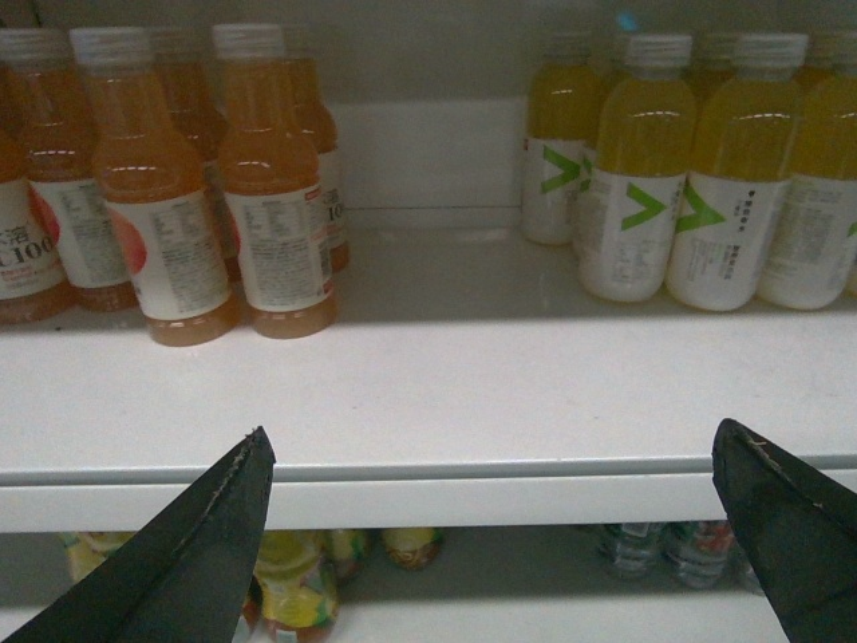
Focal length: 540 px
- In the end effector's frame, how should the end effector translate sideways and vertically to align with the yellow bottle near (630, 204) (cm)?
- To line the gripper up with the yellow bottle near (630, 204) in its own frame, it should move 12.6 cm to the right and 4.0 cm down.
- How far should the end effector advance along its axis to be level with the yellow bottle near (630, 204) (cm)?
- The forward distance from the fingertips along the tool axis to the yellow bottle near (630, 204) is 29.1 cm.
